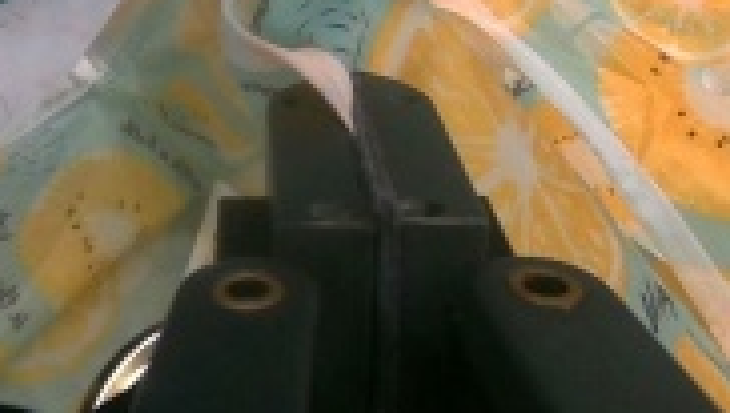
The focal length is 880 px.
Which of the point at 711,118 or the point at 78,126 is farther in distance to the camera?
the point at 711,118

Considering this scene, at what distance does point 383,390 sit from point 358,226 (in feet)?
0.050

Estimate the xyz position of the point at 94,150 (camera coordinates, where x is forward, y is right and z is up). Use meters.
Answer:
(0.225, -0.072, 0.015)

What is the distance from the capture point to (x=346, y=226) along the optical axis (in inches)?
3.18

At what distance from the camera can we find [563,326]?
2.79 inches

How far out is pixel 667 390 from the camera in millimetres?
64

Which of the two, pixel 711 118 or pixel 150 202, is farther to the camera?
pixel 711 118

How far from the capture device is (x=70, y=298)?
0.726 ft

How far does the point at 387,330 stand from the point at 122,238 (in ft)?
0.525

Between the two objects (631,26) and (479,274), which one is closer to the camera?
(479,274)

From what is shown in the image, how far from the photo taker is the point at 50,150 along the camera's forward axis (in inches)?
8.80

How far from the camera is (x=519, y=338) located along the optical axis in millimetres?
69

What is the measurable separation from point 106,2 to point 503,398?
0.250 metres

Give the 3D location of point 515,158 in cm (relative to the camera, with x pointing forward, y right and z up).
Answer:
(16.1, 2.6, 0.9)

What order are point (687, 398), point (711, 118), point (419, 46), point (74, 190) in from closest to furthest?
point (687, 398)
point (419, 46)
point (74, 190)
point (711, 118)

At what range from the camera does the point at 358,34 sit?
15.5 cm

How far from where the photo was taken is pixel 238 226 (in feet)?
0.292

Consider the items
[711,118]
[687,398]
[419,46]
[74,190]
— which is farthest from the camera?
[711,118]

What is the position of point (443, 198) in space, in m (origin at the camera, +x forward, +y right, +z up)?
(0.084, 0.007, 0.001)

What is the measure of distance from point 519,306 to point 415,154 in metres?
0.024

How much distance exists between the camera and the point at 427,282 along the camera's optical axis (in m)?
0.081

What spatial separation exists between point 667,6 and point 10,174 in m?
0.209
